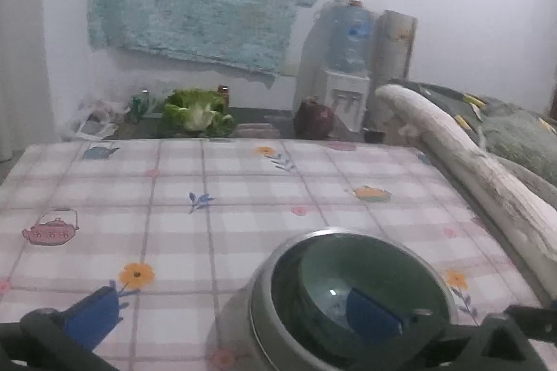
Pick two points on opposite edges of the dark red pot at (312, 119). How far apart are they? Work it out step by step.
Real size ≈ 9.3 cm
Edge pixels: (294, 118), (334, 120)
Size in the image = √((334 − 294)² + (120 − 118)²) = 40 px
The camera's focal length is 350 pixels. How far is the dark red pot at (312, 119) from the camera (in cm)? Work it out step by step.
Depth = focal length × real size ÷ size in the image = 350 × 9.3 ÷ 40 = 81.4 cm
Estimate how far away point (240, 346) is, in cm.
28.4
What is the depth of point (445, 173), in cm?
60.9
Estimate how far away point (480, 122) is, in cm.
81.8
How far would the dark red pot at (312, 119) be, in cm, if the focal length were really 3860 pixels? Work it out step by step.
Depth = focal length × real size ÷ size in the image = 3860 × 9.3 ÷ 40 = 897.5 cm
